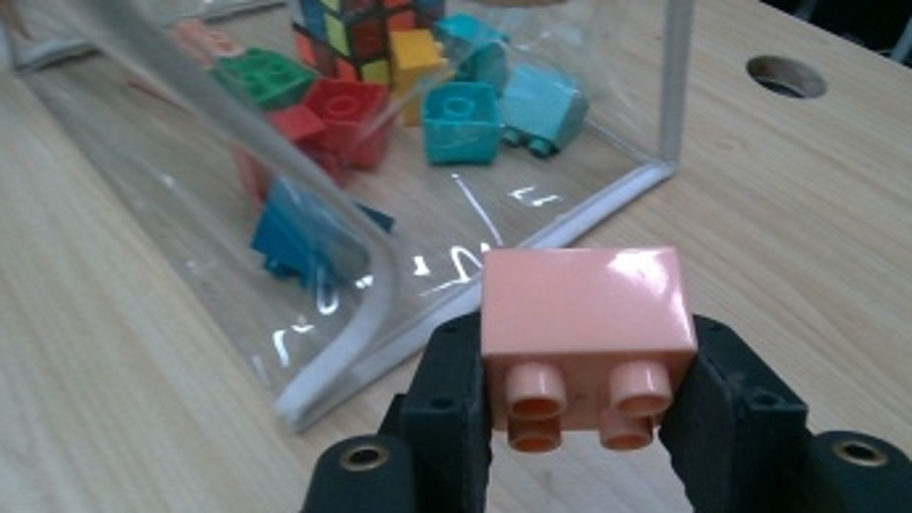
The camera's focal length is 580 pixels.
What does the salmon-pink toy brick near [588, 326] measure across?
I'd put it at 3.1 centimeters.
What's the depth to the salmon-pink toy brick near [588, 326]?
I'd estimate 8.6 centimeters.
